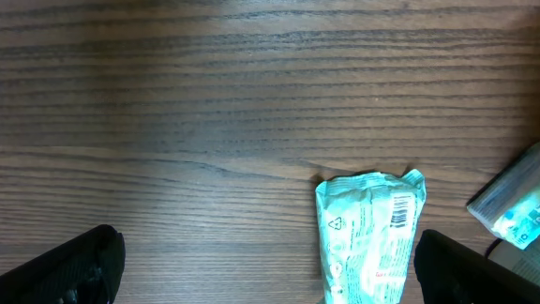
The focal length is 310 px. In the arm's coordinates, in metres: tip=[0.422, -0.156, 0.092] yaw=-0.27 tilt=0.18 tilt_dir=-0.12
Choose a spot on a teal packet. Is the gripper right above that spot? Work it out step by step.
Teal packet: at (517, 206)
Going straight down, the gripper lands at: (235, 125)
Error right in the picture ≈ 0.199 m
Error up in the picture ≈ -0.066 m
Picture right, in the arm's axes = (cos(yaw), sin(yaw)) = (cos(-0.27), sin(-0.27)) = (0.964, -0.267)
Picture up, in the arm's axes = (-sin(yaw), cos(yaw)) = (0.267, 0.964)
Move = error right × picture right + error up × picture up = 0.199 × (0.964, -0.267) + (-0.066) × (0.267, 0.964) = (0.174, -0.117) m
Target = tip + move = (0.422, -0.156) + (0.174, -0.117) = (0.596, -0.273) m
Distance to move = √(0.174² + (-0.117)²) = 0.210 m
Lined up (within 0.02 m)? 0.210 ≥ 0.02, so no
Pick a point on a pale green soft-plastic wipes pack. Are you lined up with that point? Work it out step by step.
Pale green soft-plastic wipes pack: at (369, 204)
Going straight down, the gripper lands at: (235, 125)
Error right in the picture ≈ 0.084 m
Error up in the picture ≈ -0.053 m
Picture right, in the arm's axes = (cos(yaw), sin(yaw)) = (cos(-0.27), sin(-0.27)) = (0.964, -0.267)
Picture up, in the arm's axes = (-sin(yaw), cos(yaw)) = (0.267, 0.964)
Move = error right × picture right + error up × picture up = 0.084 × (0.964, -0.267) + (-0.053) × (0.267, 0.964) = (0.067, -0.074) m
Target = tip + move = (0.422, -0.156) + (0.067, -0.074) = (0.489, -0.230) m
Distance to move = √(0.067² + (-0.074)²) = 0.100 m
Lined up (within 0.02 m)? 0.100 ≥ 0.02, so no
